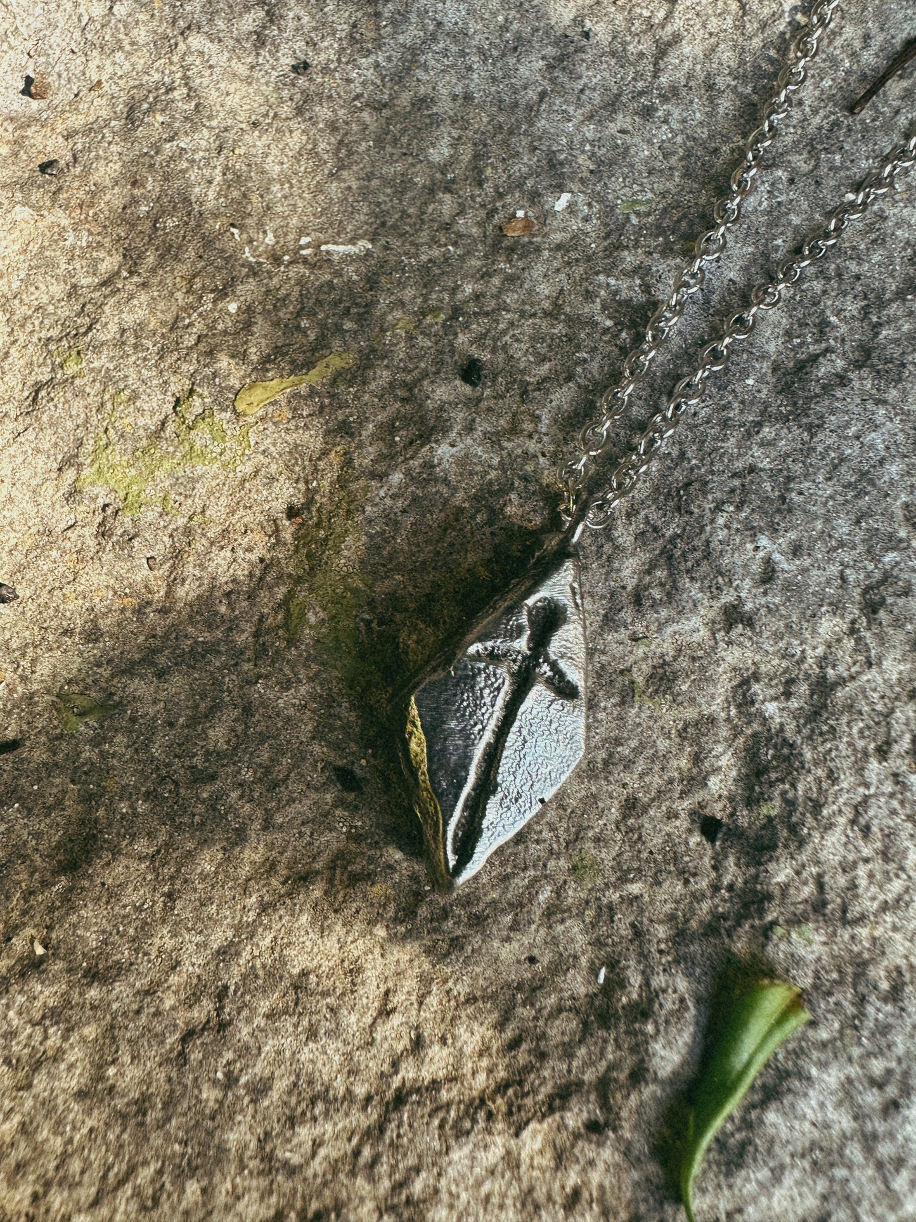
Prompt: What distance separates the silver pendant at [499, 722] from the camera? A rough figure will do. Answer in a sentence.
Response: In camera coordinates, the silver pendant at [499, 722] has a depth of 4 inches.

Prompt: Please report the distance between the lens and pixel [184, 623]. A rough figure will do. Answer in a sentence.
Response: The z-distance from the camera to pixel [184, 623] is 4 inches.

Prompt: depth from camera for pixel [584, 351]
A rough figure will do. Answer in a sentence.
Response: Pixel [584, 351] lies at roughly 4 inches from the camera.

Prompt: distance camera pixel [882, 900]
A rough figure will do. Answer in a sentence.
Response: From where the picture was taken, pixel [882, 900] is about 4 inches away.

